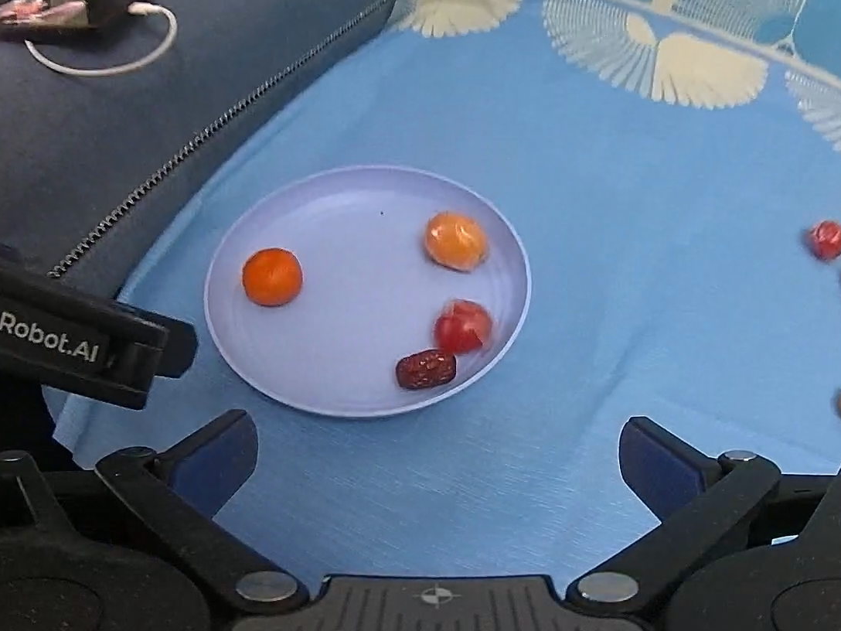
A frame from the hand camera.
Suppose you tipped the photo onto its side so its top edge faced right. Which of the phone or the paler wrapped orange fruit at pixel column 456, row 241 would sit nearer the left edge?
Answer: The paler wrapped orange fruit.
To carry something from the phone over to the orange tangerine at pixel column 272, row 276, which direction in the camera image does the arm travel, left or right?
Answer: Right.
In a horizontally flipped copy of this image, which side of the phone would the paler wrapped orange fruit at pixel column 456, row 241 be on, right or left?
Answer: Left.
Which way, left or right in the camera's view, would the orange tangerine at pixel column 272, row 276 move if kicked on the side turned away from the dark red date?
Answer: Right.
If someone viewed this photo upside down, would the phone look higher than the orange tangerine at pixel column 272, row 276 to them?
Answer: No.
